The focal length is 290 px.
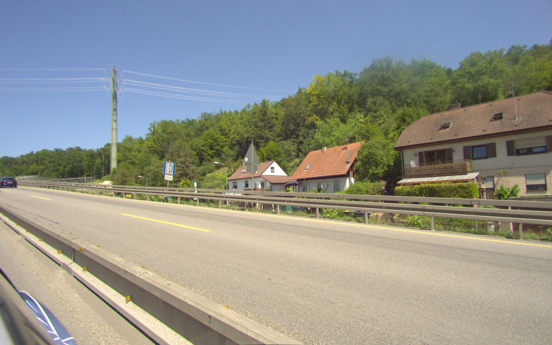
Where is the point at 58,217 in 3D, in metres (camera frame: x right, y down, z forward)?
(-8.10, 1.70, 10.88)

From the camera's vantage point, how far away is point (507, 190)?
21.6 metres

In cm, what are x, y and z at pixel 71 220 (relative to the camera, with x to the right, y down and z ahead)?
(-700, 168, 1004)

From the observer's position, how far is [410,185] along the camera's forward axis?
28699 mm

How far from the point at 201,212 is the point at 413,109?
4564 cm

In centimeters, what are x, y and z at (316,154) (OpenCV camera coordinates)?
(697, -252, 4422)

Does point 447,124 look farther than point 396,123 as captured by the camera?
No

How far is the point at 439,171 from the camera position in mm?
25504

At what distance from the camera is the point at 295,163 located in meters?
64.4

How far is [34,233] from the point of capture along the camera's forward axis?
21.4 feet

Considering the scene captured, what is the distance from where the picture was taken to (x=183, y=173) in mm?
56587

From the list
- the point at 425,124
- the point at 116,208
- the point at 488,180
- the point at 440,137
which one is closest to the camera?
the point at 116,208

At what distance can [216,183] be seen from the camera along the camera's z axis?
224 ft

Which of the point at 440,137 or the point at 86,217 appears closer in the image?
the point at 86,217

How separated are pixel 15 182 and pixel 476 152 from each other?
181ft

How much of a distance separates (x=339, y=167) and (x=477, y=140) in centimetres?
1541

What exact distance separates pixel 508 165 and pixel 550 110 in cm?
500

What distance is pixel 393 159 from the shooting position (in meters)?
34.5

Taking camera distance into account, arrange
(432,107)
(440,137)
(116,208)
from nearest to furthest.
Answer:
(116,208)
(440,137)
(432,107)

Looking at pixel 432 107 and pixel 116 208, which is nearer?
pixel 116 208

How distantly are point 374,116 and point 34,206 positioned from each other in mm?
70278

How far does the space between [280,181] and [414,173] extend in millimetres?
26761

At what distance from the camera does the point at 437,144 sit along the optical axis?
88.5 ft
